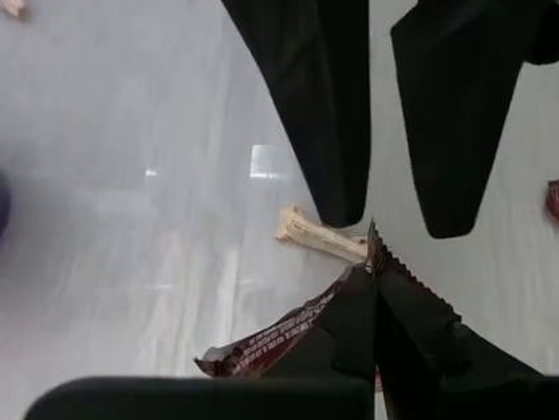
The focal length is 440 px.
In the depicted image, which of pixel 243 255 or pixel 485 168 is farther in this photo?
pixel 243 255

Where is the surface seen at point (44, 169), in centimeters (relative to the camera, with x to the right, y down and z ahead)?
(-16.2, -2.8, 32.5)

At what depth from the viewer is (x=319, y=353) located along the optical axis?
64 millimetres

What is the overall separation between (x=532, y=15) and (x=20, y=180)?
32.9 cm

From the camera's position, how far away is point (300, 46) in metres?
0.08

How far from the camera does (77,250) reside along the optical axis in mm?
297

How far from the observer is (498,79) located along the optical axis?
0.09 m

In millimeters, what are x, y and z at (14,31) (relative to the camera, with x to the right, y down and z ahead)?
(-213, -144, 382)

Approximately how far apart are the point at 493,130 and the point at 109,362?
252 mm

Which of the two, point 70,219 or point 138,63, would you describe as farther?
point 138,63

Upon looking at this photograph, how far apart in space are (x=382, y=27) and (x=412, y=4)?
1.57 inches

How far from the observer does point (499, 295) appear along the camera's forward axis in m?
0.27

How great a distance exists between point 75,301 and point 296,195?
0.15 m

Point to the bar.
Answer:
(270, 342)

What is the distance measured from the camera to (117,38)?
374mm

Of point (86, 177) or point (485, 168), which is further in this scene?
point (86, 177)

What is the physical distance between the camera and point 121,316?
277mm

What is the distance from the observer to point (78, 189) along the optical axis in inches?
12.44
